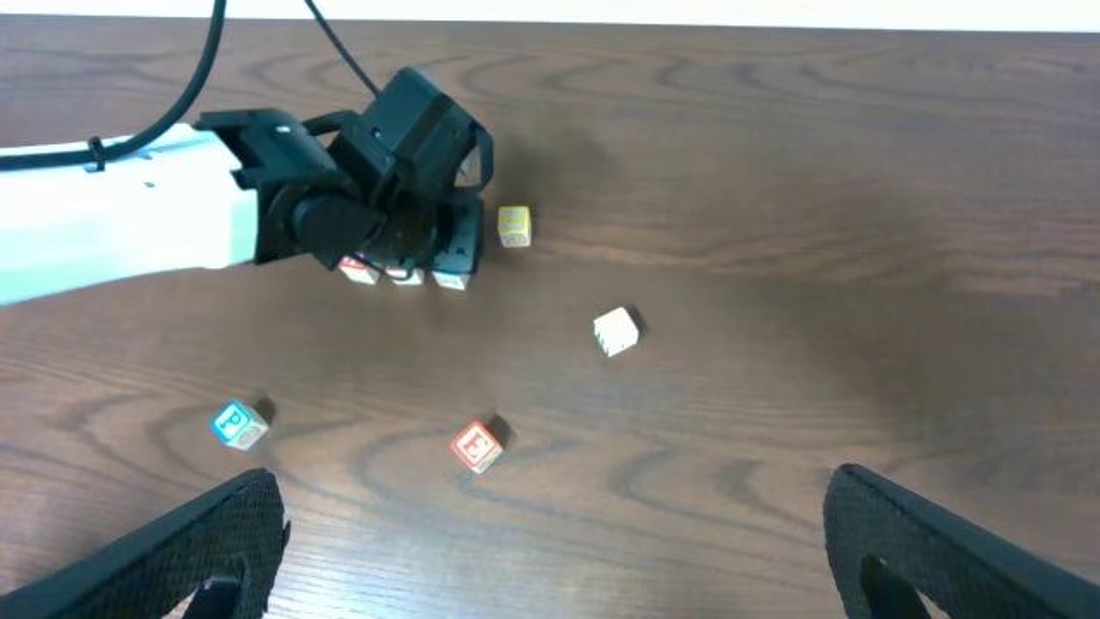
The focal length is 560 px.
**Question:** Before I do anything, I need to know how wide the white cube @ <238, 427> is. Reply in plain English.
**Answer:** A gripper closing on the white cube @ <238, 427> needs an opening of about 4 cm.

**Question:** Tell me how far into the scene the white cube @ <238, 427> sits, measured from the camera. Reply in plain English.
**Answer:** The white cube @ <238, 427> is at a depth of 50 cm.

